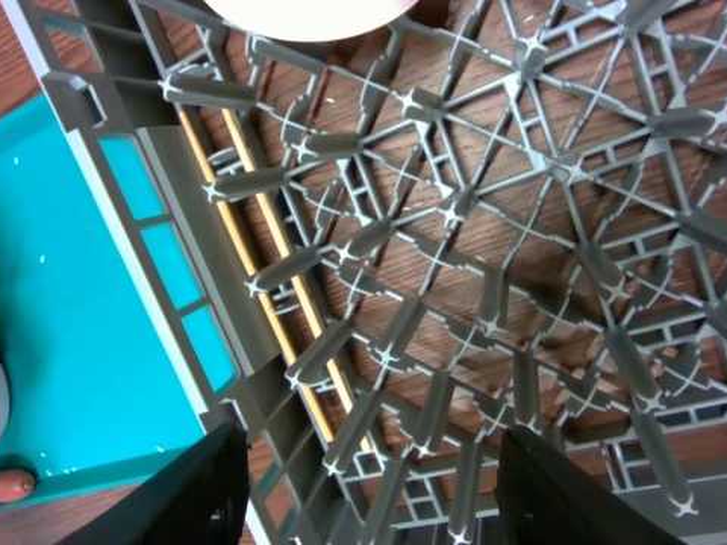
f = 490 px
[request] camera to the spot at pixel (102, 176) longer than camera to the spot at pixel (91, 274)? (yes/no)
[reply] No
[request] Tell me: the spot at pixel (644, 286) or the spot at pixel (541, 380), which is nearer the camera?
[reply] spot at pixel (644, 286)
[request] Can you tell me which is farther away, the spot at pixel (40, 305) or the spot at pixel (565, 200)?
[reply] spot at pixel (40, 305)
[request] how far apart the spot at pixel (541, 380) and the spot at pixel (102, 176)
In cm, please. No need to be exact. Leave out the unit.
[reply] 28
